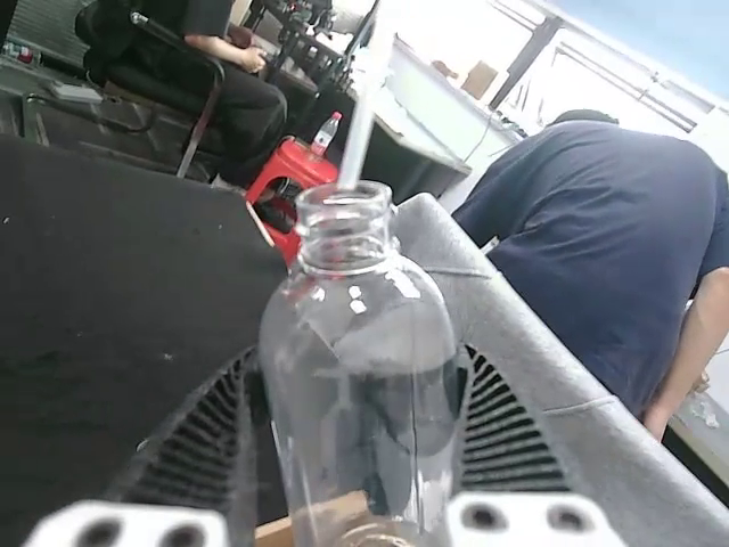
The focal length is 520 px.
Prompt: i need the depth for the uncapped bottle at (363, 365)
A. 0.43 m
B. 0.22 m
C. 0.11 m
D. 0.83 m
Response: C

Prompt: i need the depth for the spot at (433, 174)
A. 3.92 m
B. 2.45 m
Response: B

Prompt: i need the depth for the spot at (43, 452)
A. 0.35 m
B. 1.08 m
C. 0.61 m
Response: A

Prompt: i need the depth for the spot at (715, 103)
A. 2.14 m
B. 1.33 m
Response: A

Prompt: i need the depth for the spot at (345, 54)
A. 1.57 m
B. 1.06 m
C. 0.71 m
Response: A

Prompt: i need the depth for the spot at (361, 389)
A. 0.11 m
B. 0.08 m
Response: A

Prompt: Where along the depth axis is the spot at (539, 33), counting from the camera?
A. 6.58 m
B. 4.07 m
C. 10.64 m
D. 2.52 m
Response: D

